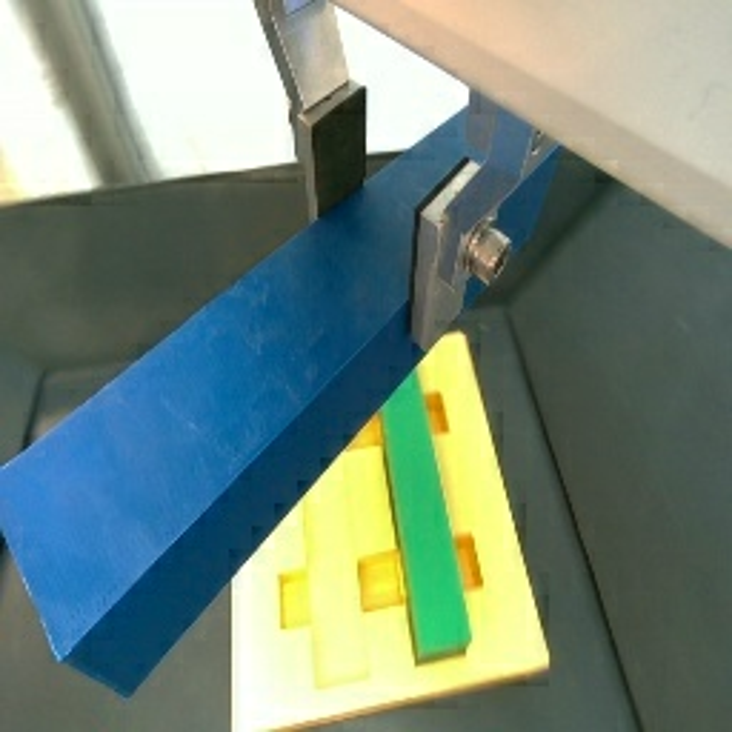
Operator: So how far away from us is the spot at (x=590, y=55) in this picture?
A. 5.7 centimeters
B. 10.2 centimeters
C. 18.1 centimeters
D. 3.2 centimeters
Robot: A. 5.7 centimeters
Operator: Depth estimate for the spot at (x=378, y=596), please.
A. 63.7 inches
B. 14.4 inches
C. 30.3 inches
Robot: B. 14.4 inches
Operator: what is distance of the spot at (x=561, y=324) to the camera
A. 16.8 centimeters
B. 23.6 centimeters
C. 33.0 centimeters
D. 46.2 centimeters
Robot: D. 46.2 centimeters
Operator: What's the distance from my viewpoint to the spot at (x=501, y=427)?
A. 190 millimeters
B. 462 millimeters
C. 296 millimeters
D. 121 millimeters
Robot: B. 462 millimeters
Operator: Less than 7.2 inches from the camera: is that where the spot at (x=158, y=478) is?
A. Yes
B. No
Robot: A. Yes
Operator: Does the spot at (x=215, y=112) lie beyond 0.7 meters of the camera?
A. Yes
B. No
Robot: B. No
